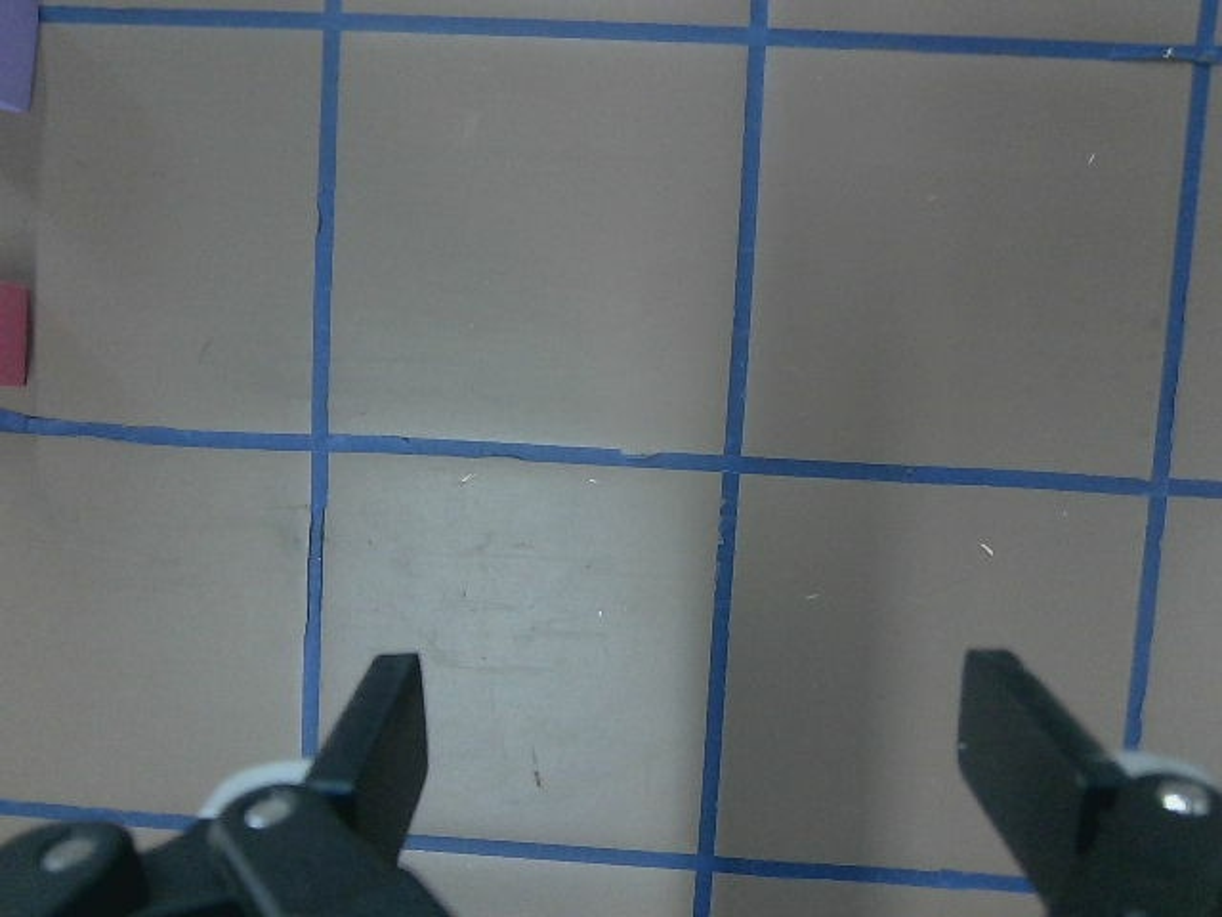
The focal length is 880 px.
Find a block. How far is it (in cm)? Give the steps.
Position in the image: (14, 297)
Edge pixels: (14, 285), (14, 384)
Apparent size = 384 - 285 = 99 px
Physical size ≈ 5.7 cm
Distance from the camera = focal length * physical size / apparent size = 880 * 5.7 / 99 = 50.7 cm
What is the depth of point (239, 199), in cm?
51.4
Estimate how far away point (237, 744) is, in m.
0.52
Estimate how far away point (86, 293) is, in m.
0.52
